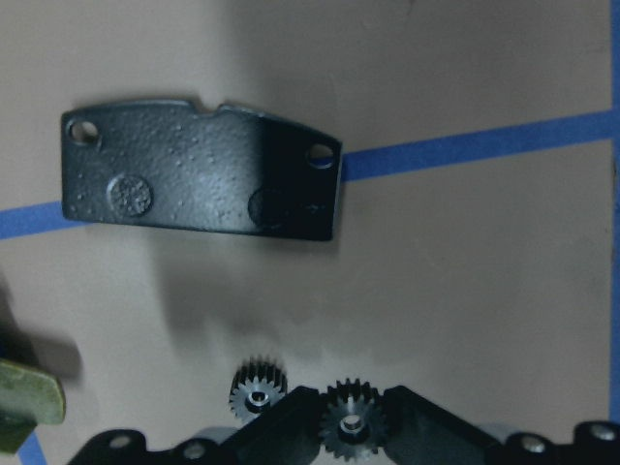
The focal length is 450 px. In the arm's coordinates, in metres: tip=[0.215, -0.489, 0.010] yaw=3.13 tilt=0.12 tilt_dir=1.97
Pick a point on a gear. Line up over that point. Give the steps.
Gear: at (354, 426)
Going straight down, the gripper lands at: (342, 369)
Offset right in the picture ≈ -0.001 m
Offset up in the picture ≈ 0.007 m, after correcting for the viewing angle (in raw pixels, the point is below the landing spot)
Picture right, in the arm's axes = (cos(yaw), sin(yaw)) = (cos(3.13), sin(3.13)) = (-1.000, 0.012)
Picture up, in the arm's axes = (-sin(yaw), cos(yaw)) = (-0.012, -1.000)
Move = offset right × picture right + offset up × picture up = -0.001 × (-1.000, 0.012) + 0.007 × (-0.012, -1.000) = (0.001, -0.007) m
Goal = tip + move = (0.215, -0.489) + (0.001, -0.007) = (0.216, -0.496) m
Distance to move = √(0.001² + (-0.007)²) = 0.007 m
Lined up already (within 0.02 m)? 0.007 < 0.02, so yes
